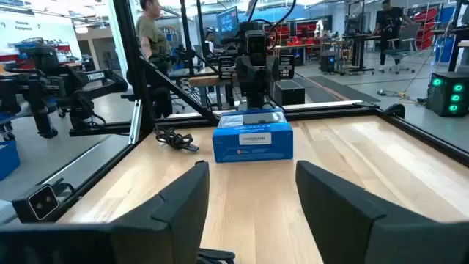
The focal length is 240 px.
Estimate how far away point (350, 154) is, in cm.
50.8
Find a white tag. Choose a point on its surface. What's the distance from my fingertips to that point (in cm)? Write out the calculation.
Where the fingertips would meet: pixel (257, 173), depth ≈ 10.9 cm
White tag: pixel (253, 138), depth ≈ 50.7 cm
Forward = object depth - fingertip depth = 50.7 - 10.9 = 39.8 cm
Right of the fingertips ≈ 2.9 cm
Down from the fingertips ≈ -0.5 cm
Distance = √(forward² + right² + down²) = √(39.8² + 2.9² + (-0.5)²) = 39.9 cm
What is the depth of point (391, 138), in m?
0.560
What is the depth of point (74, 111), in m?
0.802
